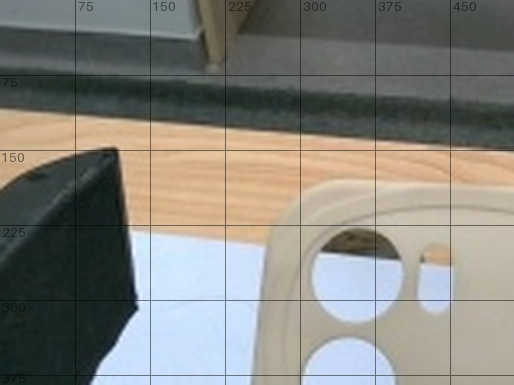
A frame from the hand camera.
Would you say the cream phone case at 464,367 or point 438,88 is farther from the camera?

point 438,88

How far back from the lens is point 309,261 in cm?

14.2

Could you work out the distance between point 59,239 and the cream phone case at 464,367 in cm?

8.5

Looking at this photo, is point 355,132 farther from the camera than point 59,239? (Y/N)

Y

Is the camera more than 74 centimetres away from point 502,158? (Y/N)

N

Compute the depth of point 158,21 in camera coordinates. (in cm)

151.7

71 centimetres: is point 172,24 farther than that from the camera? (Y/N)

Y

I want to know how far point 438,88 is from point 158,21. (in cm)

61.0

